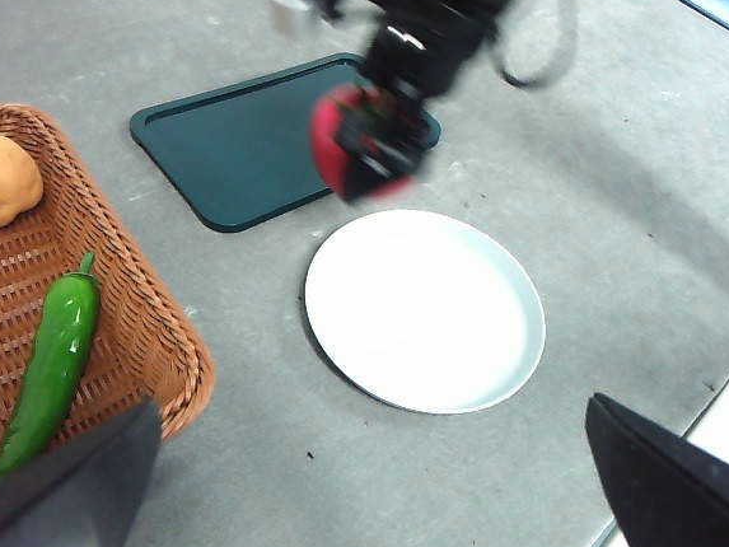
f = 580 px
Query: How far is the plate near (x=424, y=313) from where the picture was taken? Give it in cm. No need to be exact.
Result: About 45 cm
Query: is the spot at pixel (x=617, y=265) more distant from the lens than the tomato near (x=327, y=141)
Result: Yes
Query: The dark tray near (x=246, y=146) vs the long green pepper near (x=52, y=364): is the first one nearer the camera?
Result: No
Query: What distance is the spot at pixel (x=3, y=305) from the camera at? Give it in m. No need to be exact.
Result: About 0.39 m
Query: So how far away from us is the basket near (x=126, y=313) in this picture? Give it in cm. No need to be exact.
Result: About 37 cm
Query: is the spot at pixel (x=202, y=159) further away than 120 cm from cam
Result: No
